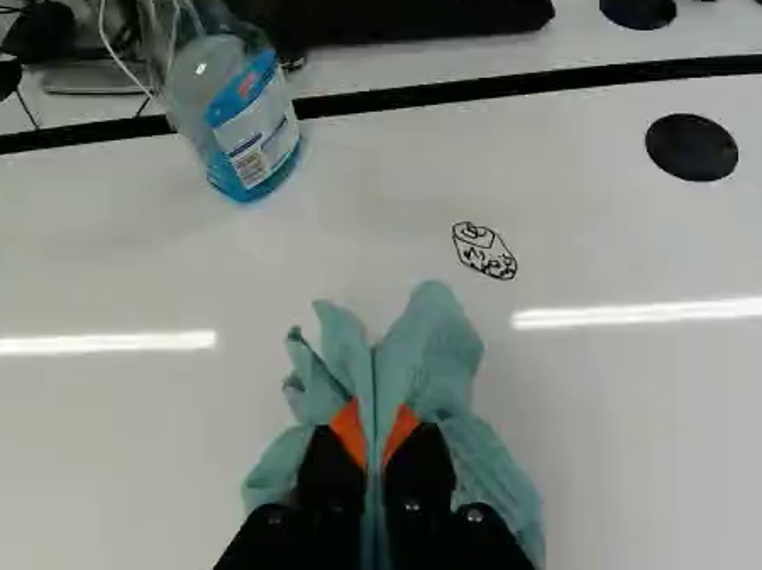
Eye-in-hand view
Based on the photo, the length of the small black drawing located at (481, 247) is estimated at 7.0 cm.
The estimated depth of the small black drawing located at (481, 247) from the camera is 39.2 cm.
